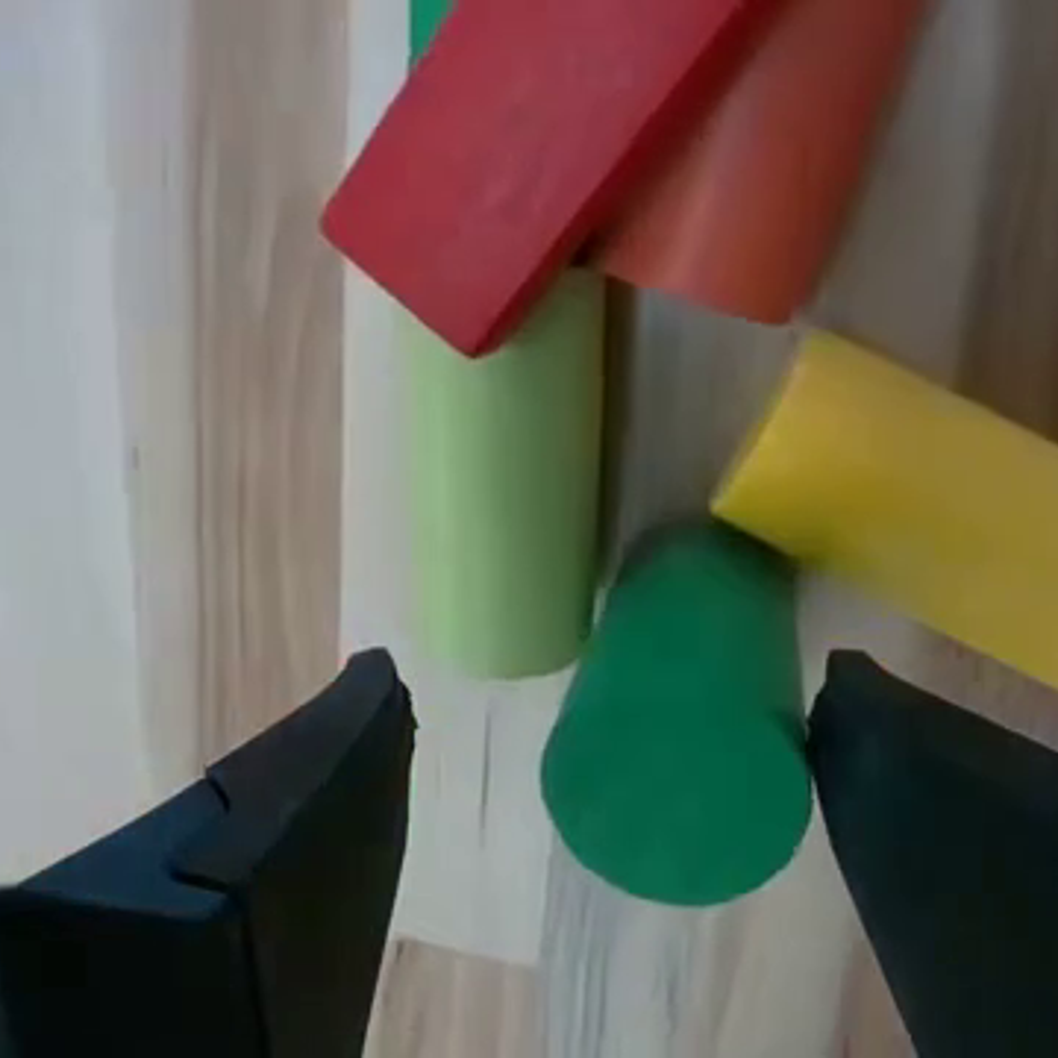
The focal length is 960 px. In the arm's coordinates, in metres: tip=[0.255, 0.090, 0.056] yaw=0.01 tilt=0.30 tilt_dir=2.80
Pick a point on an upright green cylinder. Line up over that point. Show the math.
Upright green cylinder: pixel (680, 747)
Going straight down, the gripper lands at: (608, 704)
Offset right in the image ~ 0.009 m
Offset up in the image ~ -0.002 m
Image right, in the arm's axes = (cos(yaw), sin(yaw)) = (cos(0.01), sin(0.01)) = (1.000, 0.010)
Image up, in the arm's axes = (-sin(yaw), cos(yaw)) = (-0.010, 1.000)
Move = offset right * image right + offset up * image up = 0.009 * (1.000, 0.010) + (-0.002) * (-0.010, 1.000) = (0.009, -0.002) m
New position = tip + move = (0.255, 0.090) + (0.009, -0.002) = (0.264, 0.088) m
Distance to move = sqrt(0.009**2 + (-0.002)**2) = 0.009 m
Lined up before moving (within 0.02 m)? 0.009 < 0.02, so yes
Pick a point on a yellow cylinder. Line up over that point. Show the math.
Yellow cylinder: pixel (983, 545)
Going straight down, the gripper lands at: (608, 704)
Offset right in the image ~ 0.042 m
Offset up in the image ~ 0.015 m
Image right, in the arm's axes = (cos(yaw), sin(yaw)) = (cos(0.01), sin(0.01)) = (1.000, 0.010)
Image up, in the arm's axes = (-sin(yaw), cos(yaw)) = (-0.010, 1.000)
Move = offset right * image right + offset up * image up = 0.042 * (1.000, 0.010) + 0.015 * (-0.010, 1.000) = (0.042, 0.015) m
New position = tip + move = (0.255, 0.090) + (0.042, 0.015) = (0.297, 0.105) m
Distance to move = sqrt(0.042**2 + 0.015**2) = 0.045 m
Lined up before moving (within 0.02 m)? 0.045 >= 0.02, so no
